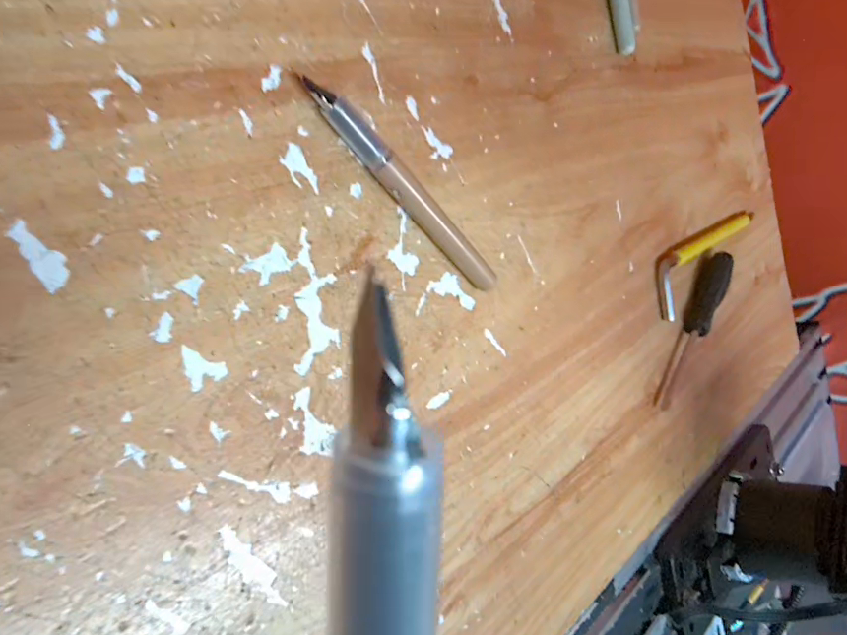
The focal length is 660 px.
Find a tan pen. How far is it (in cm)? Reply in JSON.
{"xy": [377, 157], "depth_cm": 26.0}
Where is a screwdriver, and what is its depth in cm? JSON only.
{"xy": [719, 268], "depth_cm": 47.2}
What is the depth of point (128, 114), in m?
0.201
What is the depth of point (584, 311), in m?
0.372
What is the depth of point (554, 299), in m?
0.351
